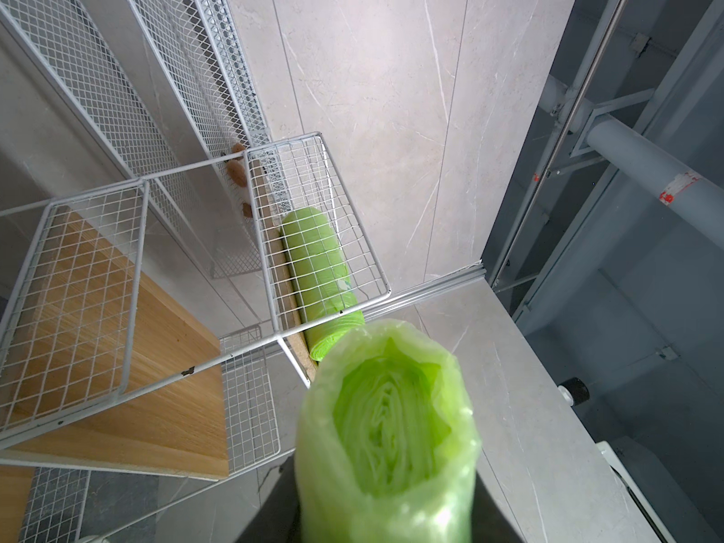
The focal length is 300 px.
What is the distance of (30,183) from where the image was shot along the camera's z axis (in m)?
0.41

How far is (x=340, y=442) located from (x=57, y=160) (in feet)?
1.72

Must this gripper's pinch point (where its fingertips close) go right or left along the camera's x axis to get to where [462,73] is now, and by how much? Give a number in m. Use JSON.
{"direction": "right", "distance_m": 0.155}

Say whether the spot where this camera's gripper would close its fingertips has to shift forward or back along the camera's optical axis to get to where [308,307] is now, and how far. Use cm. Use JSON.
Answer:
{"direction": "forward", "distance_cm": 12.6}

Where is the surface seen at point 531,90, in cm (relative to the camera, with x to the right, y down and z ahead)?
(31.3, -31.2, 53.0)

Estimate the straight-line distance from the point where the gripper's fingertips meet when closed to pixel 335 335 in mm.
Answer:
135

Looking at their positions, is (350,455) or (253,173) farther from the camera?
(253,173)

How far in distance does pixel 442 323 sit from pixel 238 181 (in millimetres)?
677

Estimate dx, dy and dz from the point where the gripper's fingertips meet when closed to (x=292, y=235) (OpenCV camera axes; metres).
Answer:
(-0.065, -0.077, 0.172)

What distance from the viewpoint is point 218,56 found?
33.8cm

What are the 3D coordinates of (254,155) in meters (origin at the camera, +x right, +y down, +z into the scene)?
(-0.108, -0.111, 0.311)

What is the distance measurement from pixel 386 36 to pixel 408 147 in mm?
174

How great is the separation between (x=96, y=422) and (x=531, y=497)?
766mm

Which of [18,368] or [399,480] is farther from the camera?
[18,368]

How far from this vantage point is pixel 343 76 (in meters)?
0.42

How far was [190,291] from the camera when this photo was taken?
2.121ft

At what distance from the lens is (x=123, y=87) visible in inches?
13.11

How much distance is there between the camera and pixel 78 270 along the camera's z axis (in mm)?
272

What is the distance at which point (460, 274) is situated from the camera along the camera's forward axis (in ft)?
3.04

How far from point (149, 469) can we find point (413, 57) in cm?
54.5

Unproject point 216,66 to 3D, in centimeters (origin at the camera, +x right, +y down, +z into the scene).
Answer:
(-16.7, -22.2, 35.3)

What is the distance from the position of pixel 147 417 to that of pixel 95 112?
0.27m

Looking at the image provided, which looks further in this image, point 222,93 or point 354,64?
point 354,64

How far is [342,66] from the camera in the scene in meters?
0.41

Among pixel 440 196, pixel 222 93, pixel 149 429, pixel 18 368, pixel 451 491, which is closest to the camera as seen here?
pixel 451 491

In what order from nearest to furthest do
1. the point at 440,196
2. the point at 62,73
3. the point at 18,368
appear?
the point at 18,368 → the point at 62,73 → the point at 440,196

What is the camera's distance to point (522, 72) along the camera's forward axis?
0.50 m
